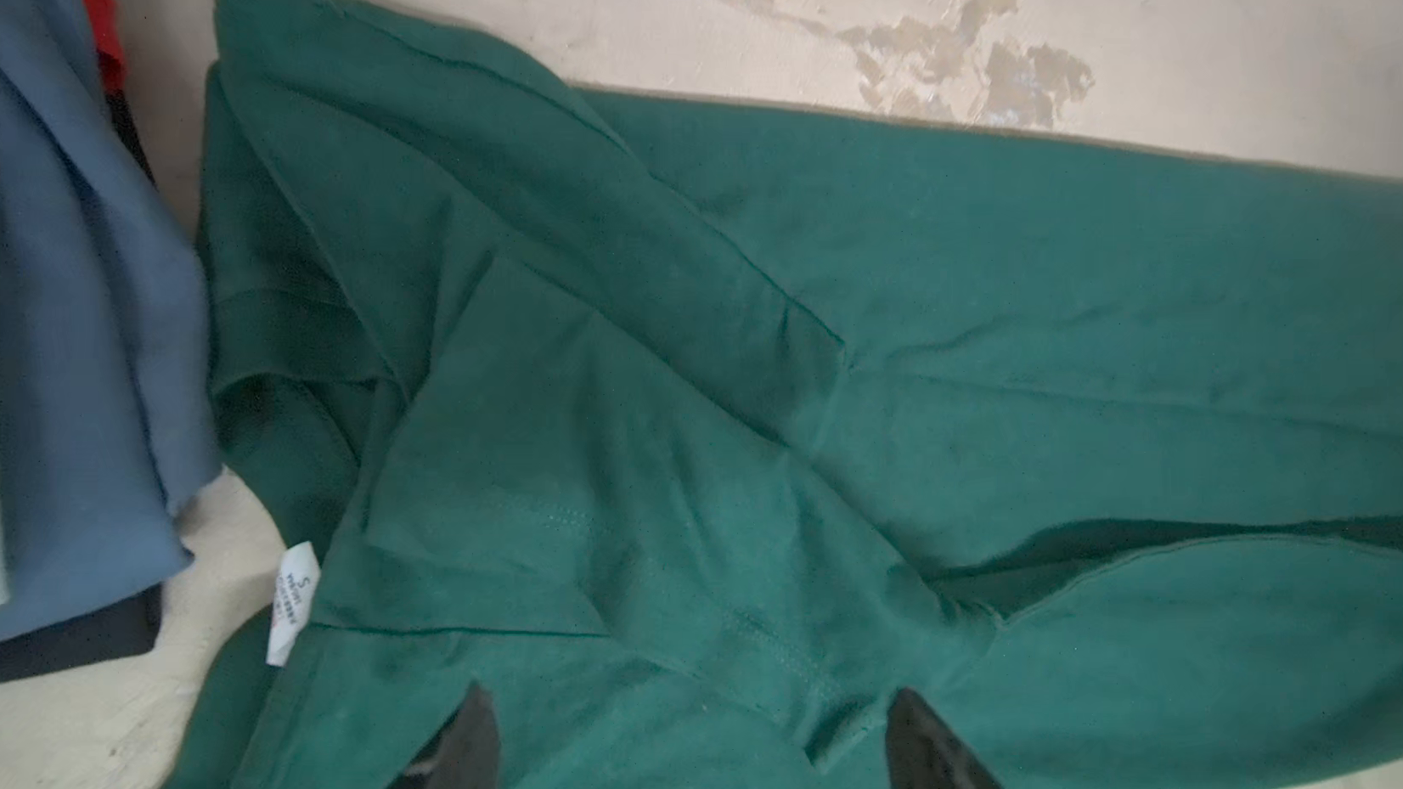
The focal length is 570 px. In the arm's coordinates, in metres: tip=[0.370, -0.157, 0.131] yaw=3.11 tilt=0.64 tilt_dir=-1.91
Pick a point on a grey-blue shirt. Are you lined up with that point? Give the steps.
Grey-blue shirt: pixel (67, 340)
Spot straight below the gripper: (629, 608)
Offset right in the picture: about -0.147 m
Offset up in the picture: about 0.070 m
Picture right, in the arm's axes = (cos(yaw), sin(yaw)) = (cos(3.11), sin(3.11)) = (-1.000, 0.032)
Picture up, in the arm's axes = (-sin(yaw), cos(yaw)) = (-0.032, -1.000)
Move = offset right * picture right + offset up * picture up = -0.147 * (-1.000, 0.032) + 0.070 * (-0.032, -1.000) = (0.145, -0.075) m
Target = tip + move = (0.370, -0.157) + (0.145, -0.075) = (0.515, -0.232) m
Length of the move = sqrt(0.145^2 + (-0.075)^2) = 0.163 m
Lined up (within 0.02 m)? 0.163 >= 0.02, so no
